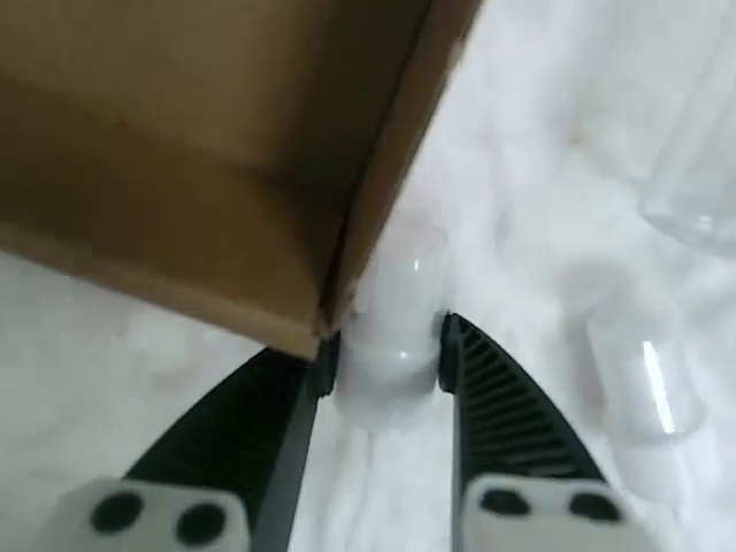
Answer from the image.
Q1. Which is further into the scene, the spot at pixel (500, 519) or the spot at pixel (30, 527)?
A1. the spot at pixel (30, 527)

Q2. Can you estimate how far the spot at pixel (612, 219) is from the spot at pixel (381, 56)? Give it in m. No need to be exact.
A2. 0.06 m

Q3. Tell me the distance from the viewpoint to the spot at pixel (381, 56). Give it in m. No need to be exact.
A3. 0.11 m

